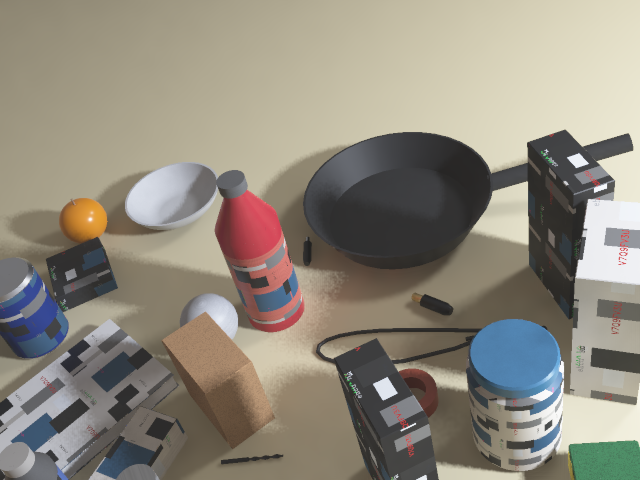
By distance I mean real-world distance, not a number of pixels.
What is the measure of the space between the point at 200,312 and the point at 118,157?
18.42 inches

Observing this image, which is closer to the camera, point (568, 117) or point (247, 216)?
point (247, 216)

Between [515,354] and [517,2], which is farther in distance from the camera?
[517,2]

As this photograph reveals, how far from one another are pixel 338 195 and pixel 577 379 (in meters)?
0.423

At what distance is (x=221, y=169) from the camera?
1160 mm

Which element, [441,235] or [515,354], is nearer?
[515,354]

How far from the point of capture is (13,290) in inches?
34.78

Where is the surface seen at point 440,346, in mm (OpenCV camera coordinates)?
(131, 116, 848)

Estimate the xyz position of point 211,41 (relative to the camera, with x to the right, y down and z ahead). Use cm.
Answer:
(-20.4, -37.2, 145.8)

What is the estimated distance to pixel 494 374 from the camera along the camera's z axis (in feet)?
2.141

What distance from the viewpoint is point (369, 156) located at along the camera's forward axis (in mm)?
1071

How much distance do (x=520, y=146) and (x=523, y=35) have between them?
0.956ft

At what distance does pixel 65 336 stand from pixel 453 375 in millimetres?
479

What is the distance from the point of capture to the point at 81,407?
2.812ft

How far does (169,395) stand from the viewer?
87.2 cm

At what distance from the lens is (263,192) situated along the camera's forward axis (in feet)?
3.613

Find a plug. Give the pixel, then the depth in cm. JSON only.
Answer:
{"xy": [433, 304], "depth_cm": 87.5}

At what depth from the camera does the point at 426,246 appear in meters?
0.956
